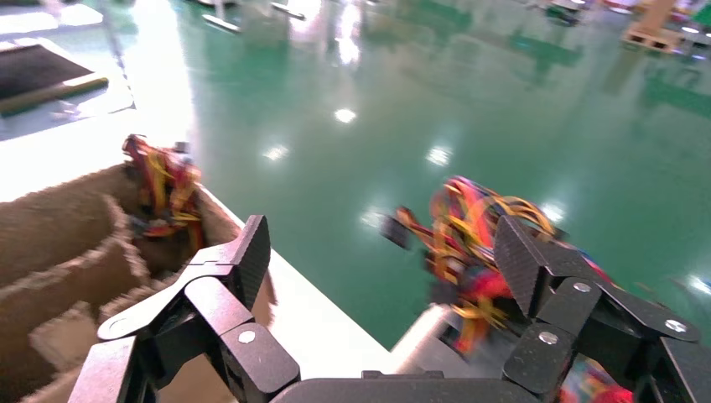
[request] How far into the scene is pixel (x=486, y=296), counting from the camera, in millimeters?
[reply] around 232 mm
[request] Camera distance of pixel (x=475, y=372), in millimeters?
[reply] around 257 mm
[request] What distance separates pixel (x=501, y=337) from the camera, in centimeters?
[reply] around 27.2 cm
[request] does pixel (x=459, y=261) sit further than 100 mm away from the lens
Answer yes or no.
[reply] yes
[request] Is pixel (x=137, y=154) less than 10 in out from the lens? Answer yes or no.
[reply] no
